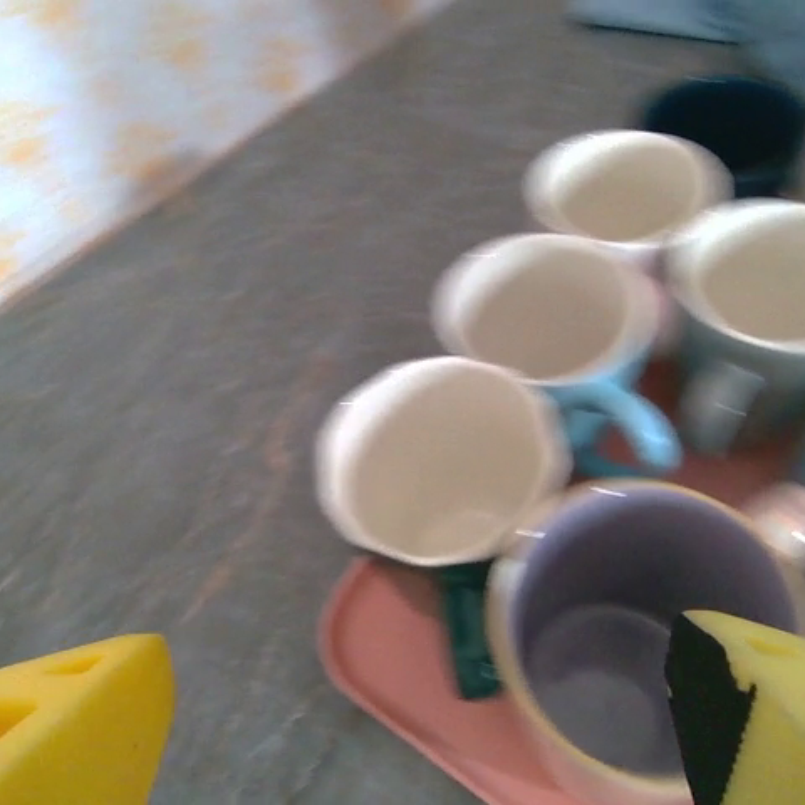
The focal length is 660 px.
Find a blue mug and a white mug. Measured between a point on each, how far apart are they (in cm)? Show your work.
Blue mug: at (547, 309), depth ≈ 29.8 cm
White mug: at (782, 285), depth ≈ 27.1 cm
Gap across the image ≈ 9.2 cm
Depth gap = 29.8 - 27.1 = 2.7 cm
Straight-line distance = √(gap across the image² + depth gap²) = √(9.2² + 2.7²) = 9.6 cm
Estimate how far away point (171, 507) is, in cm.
37.7
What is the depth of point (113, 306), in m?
0.487
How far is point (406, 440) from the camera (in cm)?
27.1
